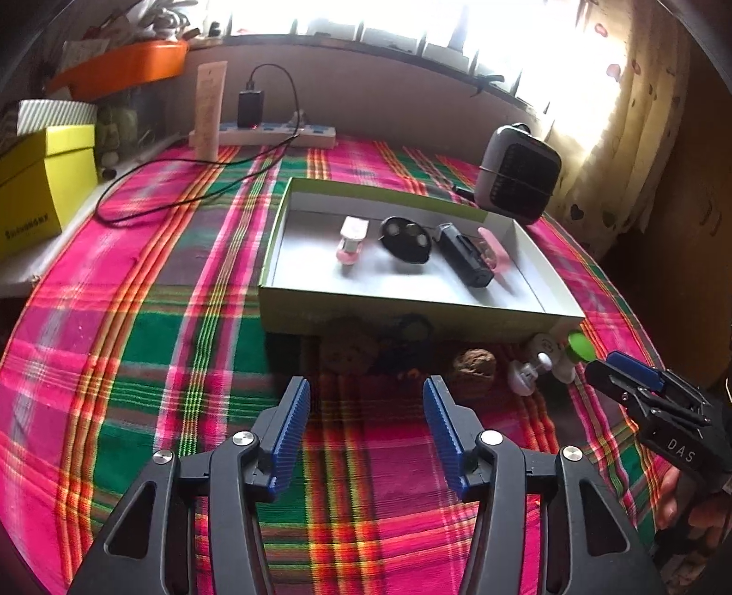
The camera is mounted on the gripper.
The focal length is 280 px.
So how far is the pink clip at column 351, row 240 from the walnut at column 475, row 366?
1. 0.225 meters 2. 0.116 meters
2
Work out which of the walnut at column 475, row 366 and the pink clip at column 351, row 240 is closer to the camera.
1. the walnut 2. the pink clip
1
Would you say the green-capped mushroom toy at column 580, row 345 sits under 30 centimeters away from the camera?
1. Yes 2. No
1
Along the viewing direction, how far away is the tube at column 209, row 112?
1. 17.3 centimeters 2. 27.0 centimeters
2
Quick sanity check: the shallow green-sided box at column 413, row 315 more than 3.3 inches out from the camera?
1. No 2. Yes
2
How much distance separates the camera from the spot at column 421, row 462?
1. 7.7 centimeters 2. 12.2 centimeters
2
